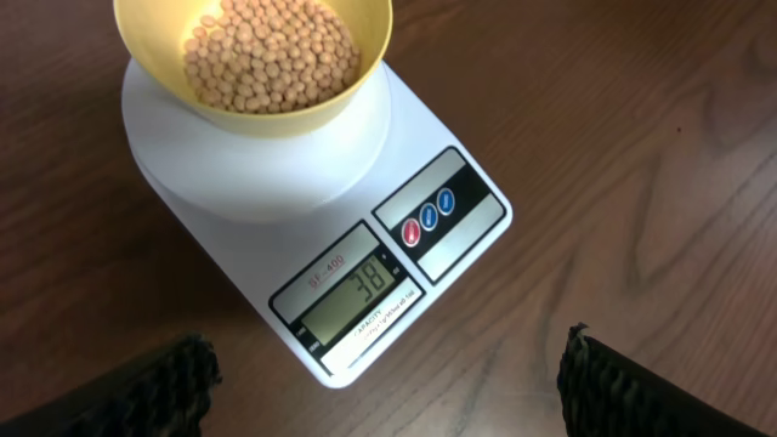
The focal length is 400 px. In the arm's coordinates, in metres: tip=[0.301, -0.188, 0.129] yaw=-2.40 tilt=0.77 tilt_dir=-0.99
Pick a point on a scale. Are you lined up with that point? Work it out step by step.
Scale: pixel (344, 216)
Going straight down, the gripper lands at: (355, 349)
Offset right in the picture: about -0.009 m
Offset up in the picture: about 0.069 m
Picture right, in the arm's axes = (cos(yaw), sin(yaw)) = (cos(-2.40), sin(-2.40)) = (-0.737, -0.675)
Picture up, in the arm's axes = (-sin(yaw), cos(yaw)) = (0.675, -0.737)
Move = offset right * picture right + offset up * picture up = -0.009 * (-0.737, -0.675) + 0.069 * (0.675, -0.737) = (0.053, -0.045) m
New position = tip + move = (0.301, -0.188) + (0.053, -0.045) = (0.354, -0.233) m
Distance to move = sqrt(0.053^2 + (-0.045)^2) = 0.070 m
Lined up (within 0.02 m)? 0.070 >= 0.02, so no
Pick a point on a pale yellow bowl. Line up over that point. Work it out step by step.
Pale yellow bowl: pixel (158, 22)
Going straight down, the gripper lands at: (355, 349)
Offset right in the picture: about -0.102 m
Offset up in the picture: about 0.145 m
Picture right, in the arm's axes = (cos(yaw), sin(yaw)) = (cos(-2.40), sin(-2.40)) = (-0.737, -0.675)
Picture up, in the arm's axes = (-sin(yaw), cos(yaw)) = (0.675, -0.737)
Move = offset right * picture right + offset up * picture up = -0.102 * (-0.737, -0.675) + 0.145 * (0.675, -0.737) = (0.173, -0.038) m
New position = tip + move = (0.301, -0.188) + (0.173, -0.038) = (0.474, -0.226) m
Distance to move = sqrt(0.173^2 + (-0.038)^2) = 0.177 m
Lined up before the move (within 0.02 m)? 0.177 >= 0.02, so no
